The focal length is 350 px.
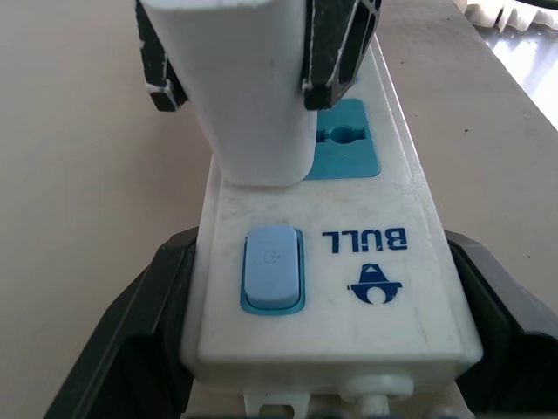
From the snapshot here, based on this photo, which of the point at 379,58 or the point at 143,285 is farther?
the point at 379,58

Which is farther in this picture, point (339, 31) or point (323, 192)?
point (323, 192)

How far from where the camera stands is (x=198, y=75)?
0.201ft

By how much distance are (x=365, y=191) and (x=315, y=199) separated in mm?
13

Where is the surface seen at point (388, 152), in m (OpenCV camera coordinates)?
(0.031, -0.017, 0.097)

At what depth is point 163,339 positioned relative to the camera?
0.203 ft

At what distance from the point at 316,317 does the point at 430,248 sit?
0.030 meters

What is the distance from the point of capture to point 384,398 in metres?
0.071

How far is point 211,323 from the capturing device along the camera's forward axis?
7.0 centimetres

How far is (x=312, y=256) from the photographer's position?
0.258ft

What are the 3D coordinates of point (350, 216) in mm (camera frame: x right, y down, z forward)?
(17, 1, 84)

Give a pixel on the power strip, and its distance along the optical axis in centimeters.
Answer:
(350, 288), 7.4 centimeters

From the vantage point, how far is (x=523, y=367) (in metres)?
0.060

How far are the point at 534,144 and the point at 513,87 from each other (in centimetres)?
4.5

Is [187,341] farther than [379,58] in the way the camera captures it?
No

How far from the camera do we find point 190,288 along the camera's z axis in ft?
0.249

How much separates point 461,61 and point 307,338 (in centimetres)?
18.5

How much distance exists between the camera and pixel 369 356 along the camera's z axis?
0.066 meters
